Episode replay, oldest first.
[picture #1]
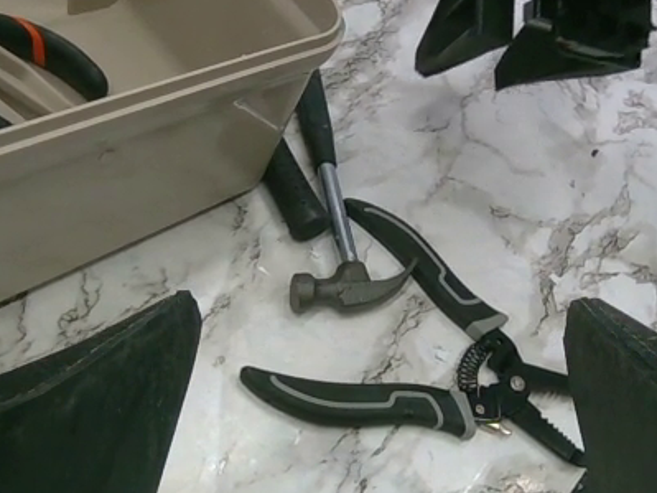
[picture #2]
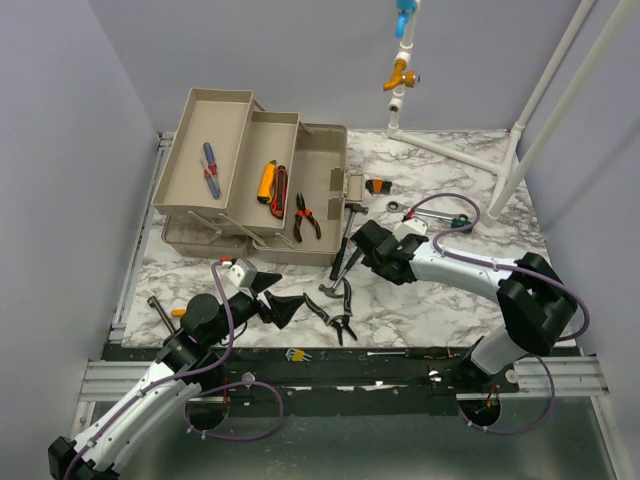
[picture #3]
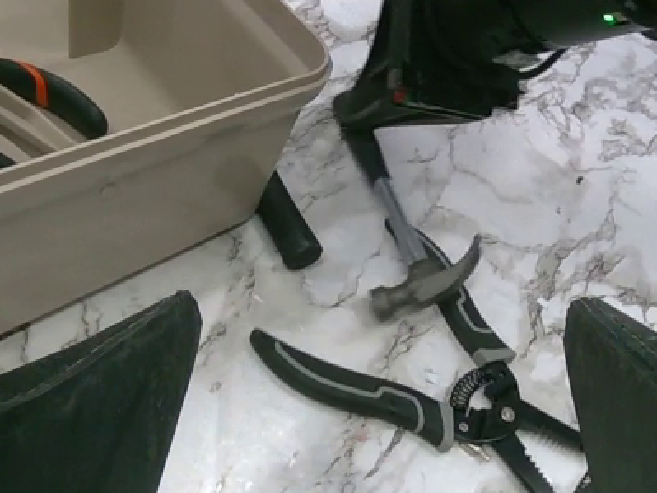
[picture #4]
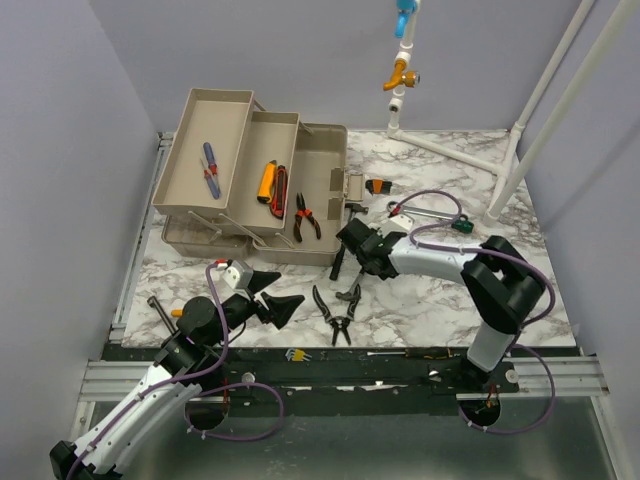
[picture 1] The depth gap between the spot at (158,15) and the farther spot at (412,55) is 0.080m.
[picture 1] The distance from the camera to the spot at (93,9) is 0.375m.
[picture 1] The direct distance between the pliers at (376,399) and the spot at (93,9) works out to 0.268m.
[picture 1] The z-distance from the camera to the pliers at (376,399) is 0.278m.
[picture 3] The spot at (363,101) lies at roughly 0.370m from the camera.
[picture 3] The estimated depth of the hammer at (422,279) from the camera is 0.341m.
